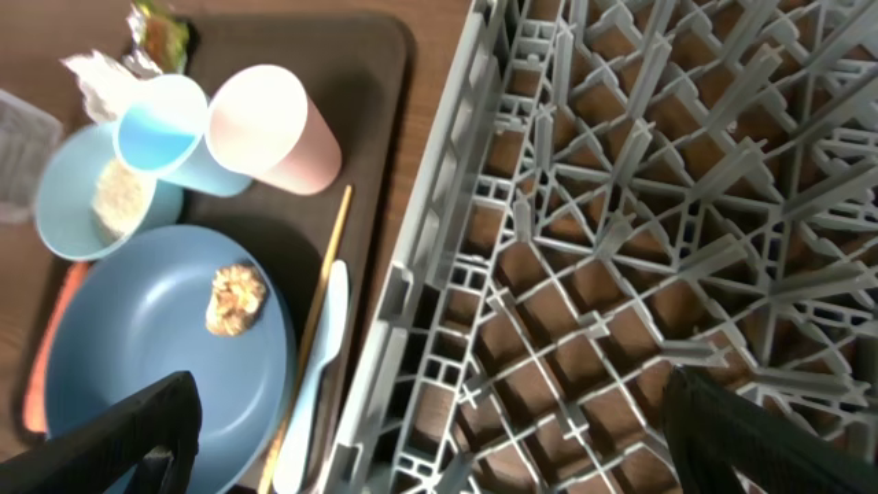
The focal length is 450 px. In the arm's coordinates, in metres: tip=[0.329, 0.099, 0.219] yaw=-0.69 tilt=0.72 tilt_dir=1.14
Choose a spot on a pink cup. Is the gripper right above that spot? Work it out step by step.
Pink cup: at (272, 143)
Going straight down, the gripper lands at: (506, 378)
Gap right in the image ~ -0.174 m
Gap up in the image ~ 0.176 m
Image right, in the arm's axes = (cos(yaw), sin(yaw)) = (cos(-0.69), sin(-0.69)) = (0.771, -0.637)
Image up, in the arm's axes = (-sin(yaw), cos(yaw)) = (0.637, 0.771)
Move = gap right * image right + gap up * image up = -0.174 * (0.771, -0.637) + 0.176 * (0.637, 0.771) = (-0.022, 0.247) m
New position = tip + move = (0.329, 0.099) + (-0.022, 0.247) = (0.307, 0.346) m
Length of the move = sqrt((-0.022)**2 + 0.247**2) = 0.248 m
Lined up (within 0.02 m)? 0.248 >= 0.02, so no
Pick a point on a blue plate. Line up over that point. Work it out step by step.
Blue plate: at (132, 336)
Going straight down, the gripper lands at: (506, 378)
Gap right in the image ~ -0.305 m
Gap up in the image ~ 0.029 m
Image right, in the arm's axes = (cos(yaw), sin(yaw)) = (cos(-0.69), sin(-0.69)) = (0.771, -0.637)
Image up, in the arm's axes = (-sin(yaw), cos(yaw)) = (0.637, 0.771)
Move = gap right * image right + gap up * image up = -0.305 * (0.771, -0.637) + 0.029 * (0.637, 0.771) = (-0.217, 0.217) m
New position = tip + move = (0.329, 0.099) + (-0.217, 0.217) = (0.112, 0.316) m
Length of the move = sqrt((-0.217)**2 + 0.217**2) = 0.307 m
Already lined up (within 0.02 m)? 0.307 >= 0.02, so no
